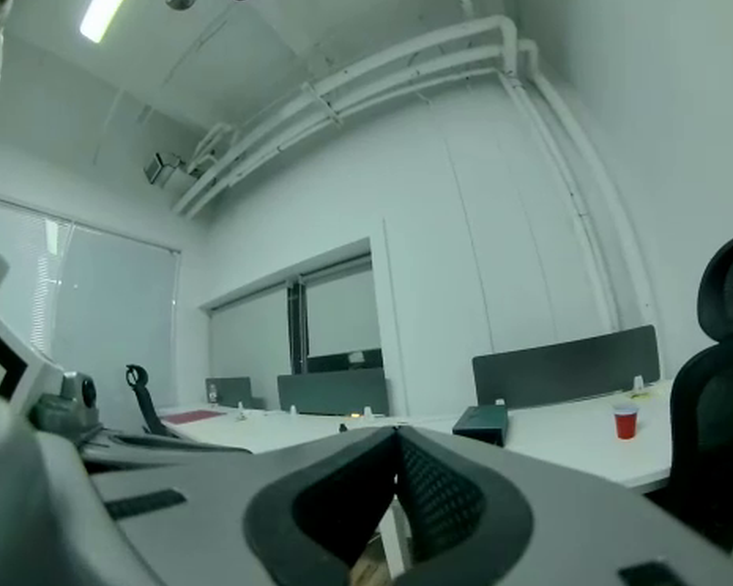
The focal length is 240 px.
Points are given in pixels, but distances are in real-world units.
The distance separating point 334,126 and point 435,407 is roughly 2.28 m.
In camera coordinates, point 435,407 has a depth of 1.06 m.
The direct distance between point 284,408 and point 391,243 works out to 1.26 m.
